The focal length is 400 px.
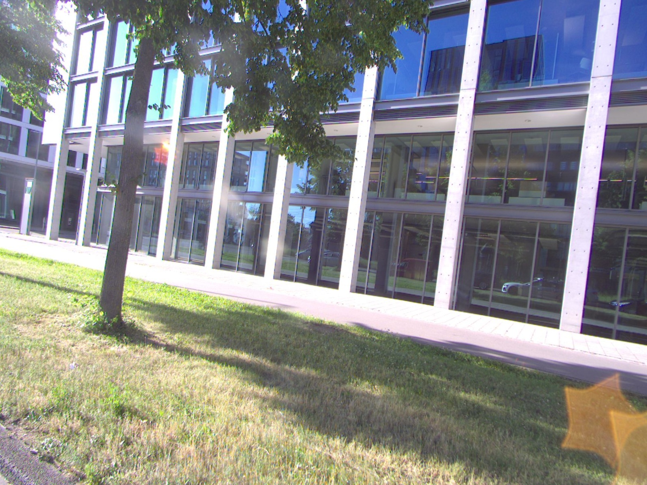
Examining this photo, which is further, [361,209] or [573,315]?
[361,209]

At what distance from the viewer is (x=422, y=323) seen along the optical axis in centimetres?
1030

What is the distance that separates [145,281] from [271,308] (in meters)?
5.01

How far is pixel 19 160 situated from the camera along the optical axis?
41.8 m

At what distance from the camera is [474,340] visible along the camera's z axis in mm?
8855

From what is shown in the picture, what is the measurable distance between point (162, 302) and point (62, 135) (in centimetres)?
2545

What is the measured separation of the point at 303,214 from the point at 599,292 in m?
12.0

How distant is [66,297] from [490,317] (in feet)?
43.4

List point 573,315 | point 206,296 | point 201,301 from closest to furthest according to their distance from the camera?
point 201,301 < point 206,296 < point 573,315

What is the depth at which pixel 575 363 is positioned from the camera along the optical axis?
776 cm

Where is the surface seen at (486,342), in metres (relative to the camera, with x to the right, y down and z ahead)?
(3.60, 2.13, 8.78)

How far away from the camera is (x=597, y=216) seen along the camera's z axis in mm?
13116

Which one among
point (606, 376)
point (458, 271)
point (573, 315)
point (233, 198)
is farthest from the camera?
point (233, 198)

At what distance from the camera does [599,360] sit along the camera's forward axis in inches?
325

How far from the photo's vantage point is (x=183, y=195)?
23376 mm

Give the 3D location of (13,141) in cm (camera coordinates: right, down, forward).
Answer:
(-3233, -1016, 4166)

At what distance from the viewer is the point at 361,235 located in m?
15.7

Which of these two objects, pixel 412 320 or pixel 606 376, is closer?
pixel 606 376

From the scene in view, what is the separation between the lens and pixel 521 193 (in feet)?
75.9

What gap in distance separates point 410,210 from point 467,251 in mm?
2994

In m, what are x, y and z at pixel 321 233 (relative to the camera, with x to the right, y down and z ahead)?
(-0.13, -0.42, 20.42)

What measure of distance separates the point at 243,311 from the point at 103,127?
21919mm

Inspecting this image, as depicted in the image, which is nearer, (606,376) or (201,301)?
(606,376)
